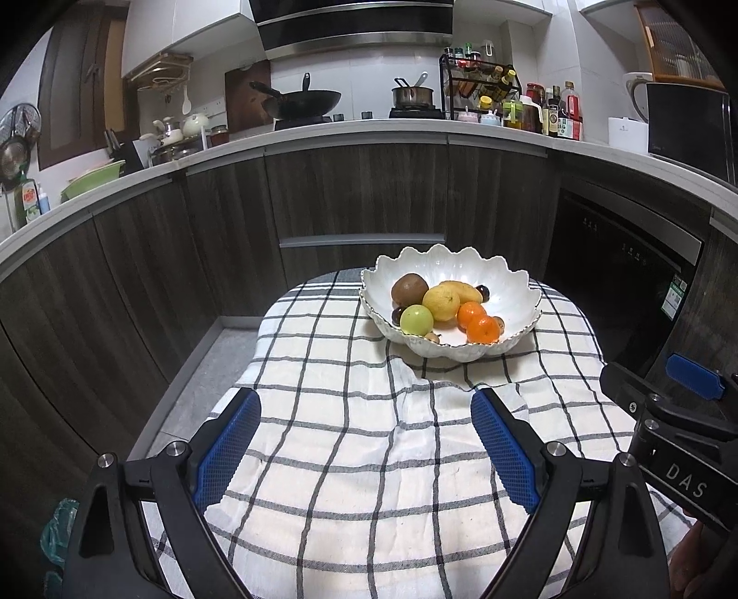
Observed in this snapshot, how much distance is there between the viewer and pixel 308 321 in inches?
18.50

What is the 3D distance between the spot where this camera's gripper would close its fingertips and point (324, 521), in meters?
0.177

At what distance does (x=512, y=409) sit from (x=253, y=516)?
30.6 centimetres

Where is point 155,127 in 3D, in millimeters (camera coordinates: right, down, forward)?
(-1130, -1003, 950)

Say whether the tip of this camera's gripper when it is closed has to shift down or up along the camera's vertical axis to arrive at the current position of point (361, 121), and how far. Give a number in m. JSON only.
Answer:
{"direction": "up", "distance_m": 0.606}

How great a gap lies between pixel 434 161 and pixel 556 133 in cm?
54.1

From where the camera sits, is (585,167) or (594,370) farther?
(585,167)

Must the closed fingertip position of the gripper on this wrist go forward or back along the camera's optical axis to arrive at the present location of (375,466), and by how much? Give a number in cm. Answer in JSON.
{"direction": "forward", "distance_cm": 12.5}

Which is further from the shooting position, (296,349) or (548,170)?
(548,170)

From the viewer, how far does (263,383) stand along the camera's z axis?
357mm

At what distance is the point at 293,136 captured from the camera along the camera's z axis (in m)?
0.740

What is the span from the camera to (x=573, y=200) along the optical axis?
65.1cm

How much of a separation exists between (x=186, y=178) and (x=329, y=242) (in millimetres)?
631

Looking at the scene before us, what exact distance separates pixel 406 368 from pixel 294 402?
14.7 centimetres

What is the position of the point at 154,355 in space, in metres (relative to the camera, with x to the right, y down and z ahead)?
(-0.733, 0.145, 0.780)

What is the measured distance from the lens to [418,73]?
98.4cm

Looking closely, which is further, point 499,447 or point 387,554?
point 387,554

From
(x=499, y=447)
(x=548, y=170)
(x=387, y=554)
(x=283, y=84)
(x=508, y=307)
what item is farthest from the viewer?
(x=283, y=84)

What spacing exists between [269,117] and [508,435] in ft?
5.182

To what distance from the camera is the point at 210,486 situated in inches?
2.39

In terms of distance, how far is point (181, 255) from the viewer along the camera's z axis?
913mm

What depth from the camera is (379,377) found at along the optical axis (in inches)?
14.23

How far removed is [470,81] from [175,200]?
131.6 cm

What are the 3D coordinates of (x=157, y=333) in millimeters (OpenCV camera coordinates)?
(-730, 71, 802)

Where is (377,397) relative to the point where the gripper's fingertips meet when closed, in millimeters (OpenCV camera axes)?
(15, 68, 203)

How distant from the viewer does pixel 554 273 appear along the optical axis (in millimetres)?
843

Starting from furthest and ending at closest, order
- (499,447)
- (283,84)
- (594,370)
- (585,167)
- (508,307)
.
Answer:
(283,84) > (585,167) > (508,307) > (594,370) > (499,447)
